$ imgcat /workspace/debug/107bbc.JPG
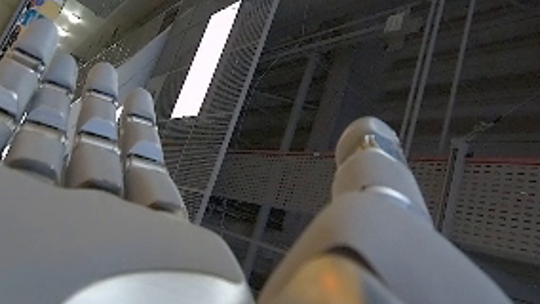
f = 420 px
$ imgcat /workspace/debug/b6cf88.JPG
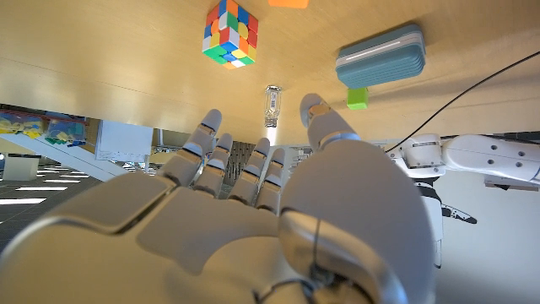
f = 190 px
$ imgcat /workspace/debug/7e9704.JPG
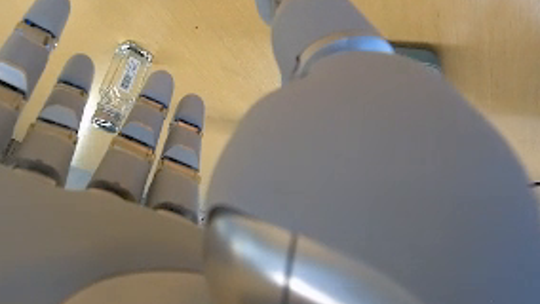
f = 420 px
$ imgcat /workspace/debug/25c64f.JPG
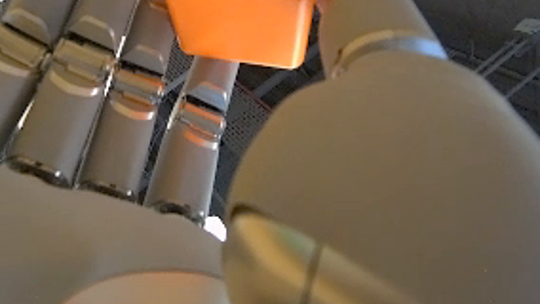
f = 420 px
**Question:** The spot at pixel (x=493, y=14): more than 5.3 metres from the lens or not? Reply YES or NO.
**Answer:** NO

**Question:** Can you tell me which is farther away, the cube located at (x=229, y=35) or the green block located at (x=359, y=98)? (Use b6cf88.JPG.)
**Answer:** the green block

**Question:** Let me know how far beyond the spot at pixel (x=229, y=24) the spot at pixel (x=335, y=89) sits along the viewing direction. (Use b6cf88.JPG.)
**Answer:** 0.26 metres

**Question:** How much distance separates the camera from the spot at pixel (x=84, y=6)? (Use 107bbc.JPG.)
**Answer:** 7.54 metres

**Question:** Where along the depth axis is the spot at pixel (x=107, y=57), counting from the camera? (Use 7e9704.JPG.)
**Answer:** 0.53 metres

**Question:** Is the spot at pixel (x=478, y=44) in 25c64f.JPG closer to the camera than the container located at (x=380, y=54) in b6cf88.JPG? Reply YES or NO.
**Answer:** NO

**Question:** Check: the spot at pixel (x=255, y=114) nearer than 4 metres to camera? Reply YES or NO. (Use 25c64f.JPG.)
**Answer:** YES

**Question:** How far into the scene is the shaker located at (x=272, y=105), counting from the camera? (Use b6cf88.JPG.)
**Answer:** 0.50 metres

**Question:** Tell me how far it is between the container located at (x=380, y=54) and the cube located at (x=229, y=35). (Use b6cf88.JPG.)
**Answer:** 0.22 metres

